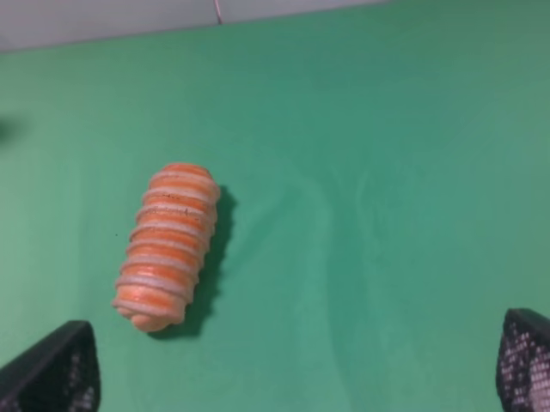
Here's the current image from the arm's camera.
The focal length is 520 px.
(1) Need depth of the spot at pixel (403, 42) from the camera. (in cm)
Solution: 59 cm or so.
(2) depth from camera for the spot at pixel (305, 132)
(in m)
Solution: About 0.52 m.
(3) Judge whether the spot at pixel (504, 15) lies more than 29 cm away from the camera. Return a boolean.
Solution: true
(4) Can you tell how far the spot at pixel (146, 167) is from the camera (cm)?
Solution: Looks like 51 cm.
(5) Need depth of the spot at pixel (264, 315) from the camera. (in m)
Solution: Maybe 0.39 m.
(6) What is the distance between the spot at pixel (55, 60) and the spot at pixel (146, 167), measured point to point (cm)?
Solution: It comes to 24 cm.
